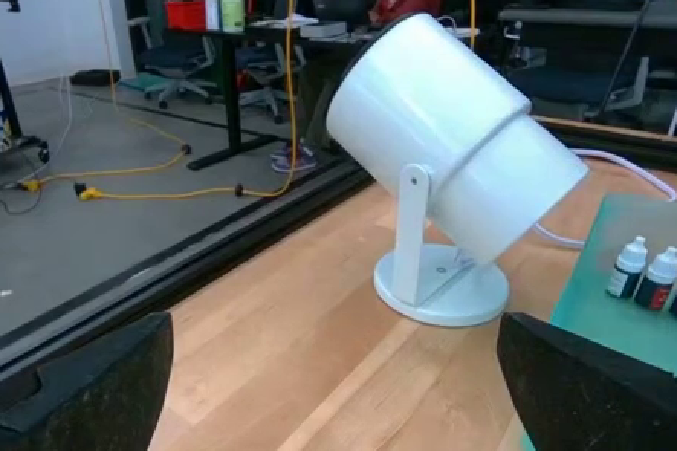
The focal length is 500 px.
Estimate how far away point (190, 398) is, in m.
0.32
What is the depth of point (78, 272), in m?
1.69
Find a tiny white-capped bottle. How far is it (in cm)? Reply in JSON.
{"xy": [631, 262], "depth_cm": 37.5}
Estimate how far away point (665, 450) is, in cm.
6.4
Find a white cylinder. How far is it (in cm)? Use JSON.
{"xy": [424, 109], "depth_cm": 30.2}
